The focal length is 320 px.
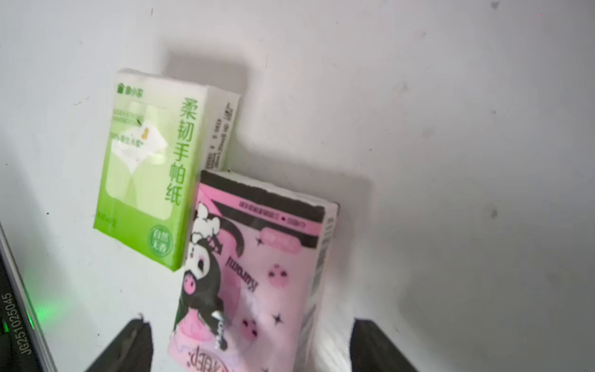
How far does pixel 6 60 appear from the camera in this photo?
19.8cm

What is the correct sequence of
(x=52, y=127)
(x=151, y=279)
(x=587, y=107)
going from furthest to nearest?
1. (x=52, y=127)
2. (x=151, y=279)
3. (x=587, y=107)

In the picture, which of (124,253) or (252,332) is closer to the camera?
(252,332)

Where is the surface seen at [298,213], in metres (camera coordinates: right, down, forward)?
(-0.001, 0.008, 0.104)

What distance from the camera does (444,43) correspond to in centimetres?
11.2

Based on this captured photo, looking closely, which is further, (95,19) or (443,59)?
(95,19)

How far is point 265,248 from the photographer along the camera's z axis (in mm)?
108

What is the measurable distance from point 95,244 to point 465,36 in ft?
0.649

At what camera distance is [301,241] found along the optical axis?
10.4 centimetres

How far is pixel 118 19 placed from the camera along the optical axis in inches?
6.23

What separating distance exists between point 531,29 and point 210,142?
10.9 centimetres

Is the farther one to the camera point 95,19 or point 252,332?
point 95,19

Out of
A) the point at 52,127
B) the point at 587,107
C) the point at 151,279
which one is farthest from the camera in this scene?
the point at 52,127

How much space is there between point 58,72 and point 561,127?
0.247 meters

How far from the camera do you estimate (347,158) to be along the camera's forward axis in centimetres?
12.4

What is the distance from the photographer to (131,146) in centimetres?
12.2

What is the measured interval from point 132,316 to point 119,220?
0.061m

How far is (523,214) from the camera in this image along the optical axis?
4.30 inches

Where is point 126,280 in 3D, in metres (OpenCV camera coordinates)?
(-0.093, 0.048, 0.163)

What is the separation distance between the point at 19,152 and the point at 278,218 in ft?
0.706

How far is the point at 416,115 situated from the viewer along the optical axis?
4.57 inches

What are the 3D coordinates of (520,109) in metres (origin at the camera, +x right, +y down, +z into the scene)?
(0.066, -0.022, 0.108)

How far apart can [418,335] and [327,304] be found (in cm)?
3.1
